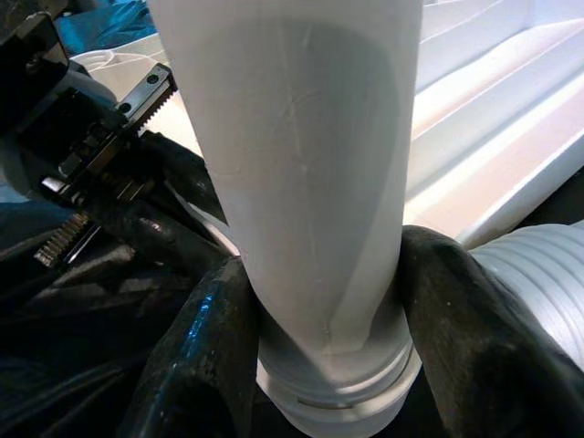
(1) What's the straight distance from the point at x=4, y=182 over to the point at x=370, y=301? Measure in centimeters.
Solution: 15.4 centimeters
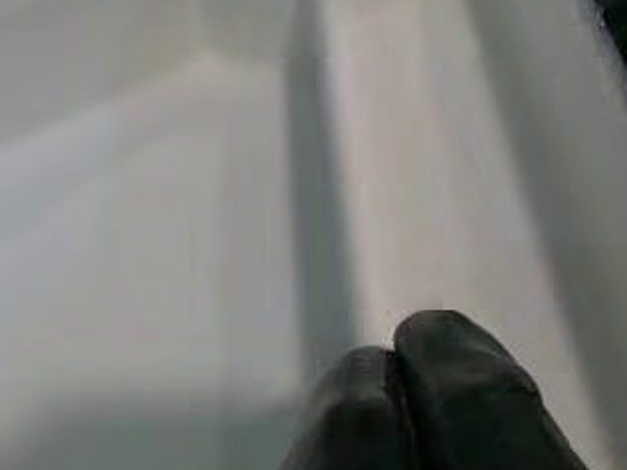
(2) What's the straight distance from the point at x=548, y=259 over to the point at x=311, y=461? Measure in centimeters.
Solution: 7.4 centimeters
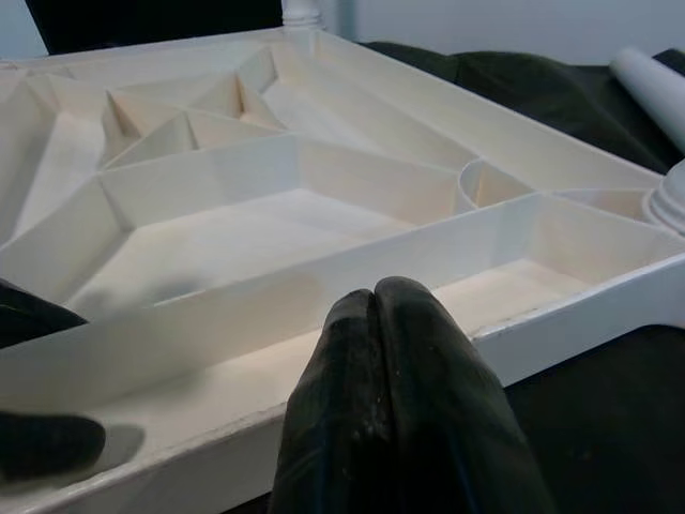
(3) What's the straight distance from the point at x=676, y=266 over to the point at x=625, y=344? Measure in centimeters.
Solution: 3.4 centimeters
